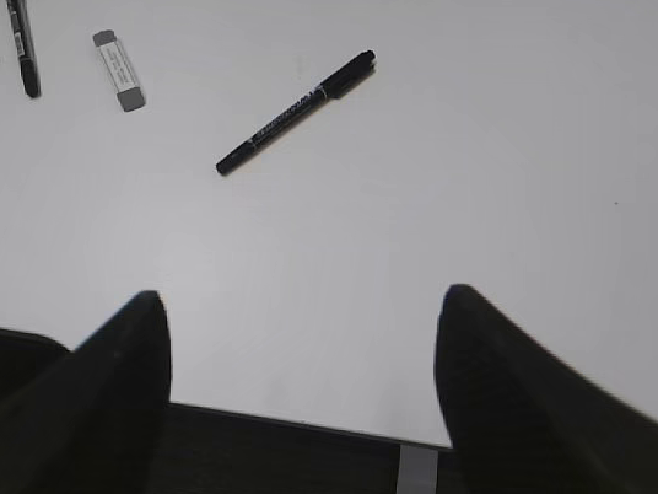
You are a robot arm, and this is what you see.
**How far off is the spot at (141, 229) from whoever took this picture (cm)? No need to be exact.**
36

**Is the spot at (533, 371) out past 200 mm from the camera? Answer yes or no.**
No.

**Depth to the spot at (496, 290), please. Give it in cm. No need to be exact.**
35

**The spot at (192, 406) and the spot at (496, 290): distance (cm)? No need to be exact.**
18

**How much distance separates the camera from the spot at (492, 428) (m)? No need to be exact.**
0.10

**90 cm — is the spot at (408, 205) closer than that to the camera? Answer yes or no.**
Yes.

